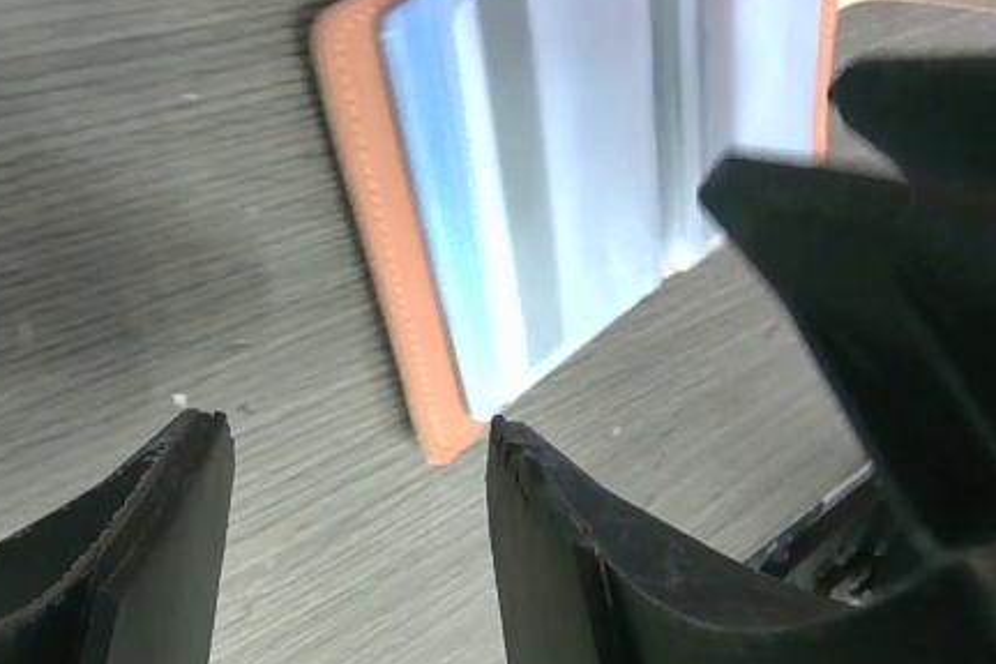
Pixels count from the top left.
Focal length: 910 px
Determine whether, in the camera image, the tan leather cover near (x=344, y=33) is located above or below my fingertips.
Above.

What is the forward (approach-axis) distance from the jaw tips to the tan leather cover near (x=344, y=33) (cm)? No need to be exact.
5 cm forward.

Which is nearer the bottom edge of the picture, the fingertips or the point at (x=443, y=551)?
The point at (x=443, y=551).

